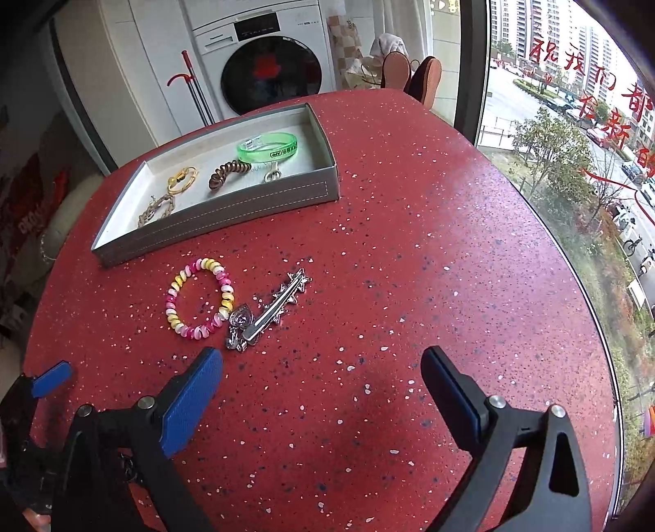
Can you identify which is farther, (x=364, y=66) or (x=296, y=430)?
(x=364, y=66)

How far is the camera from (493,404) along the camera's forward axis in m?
0.061

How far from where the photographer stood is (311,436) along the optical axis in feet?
0.402

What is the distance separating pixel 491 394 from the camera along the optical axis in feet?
0.379

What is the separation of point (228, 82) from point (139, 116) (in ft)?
1.490

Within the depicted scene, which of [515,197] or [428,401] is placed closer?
[428,401]

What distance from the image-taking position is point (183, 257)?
0.699 ft

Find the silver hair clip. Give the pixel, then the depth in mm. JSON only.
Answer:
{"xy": [272, 313], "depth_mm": 159}

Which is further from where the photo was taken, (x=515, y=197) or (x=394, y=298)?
(x=515, y=197)

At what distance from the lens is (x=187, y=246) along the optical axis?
0.220 metres

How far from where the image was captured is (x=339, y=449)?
116 millimetres

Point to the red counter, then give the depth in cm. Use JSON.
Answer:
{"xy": [409, 254], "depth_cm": 17.9}

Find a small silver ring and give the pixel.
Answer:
(272, 175)

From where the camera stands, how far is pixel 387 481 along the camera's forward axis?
0.101 meters

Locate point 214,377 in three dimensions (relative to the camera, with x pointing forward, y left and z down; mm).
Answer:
(99, 48, 44)

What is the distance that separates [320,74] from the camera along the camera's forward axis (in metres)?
0.927

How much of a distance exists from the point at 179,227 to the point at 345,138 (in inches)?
8.92

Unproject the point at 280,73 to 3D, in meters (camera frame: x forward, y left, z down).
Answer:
(0.890, 0.192, -0.975)

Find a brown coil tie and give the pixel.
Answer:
(216, 181)

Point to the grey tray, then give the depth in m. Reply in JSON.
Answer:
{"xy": [229, 206], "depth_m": 0.203}

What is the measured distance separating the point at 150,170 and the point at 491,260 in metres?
0.486

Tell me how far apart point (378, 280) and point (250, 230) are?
12.1 centimetres

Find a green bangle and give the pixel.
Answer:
(267,147)
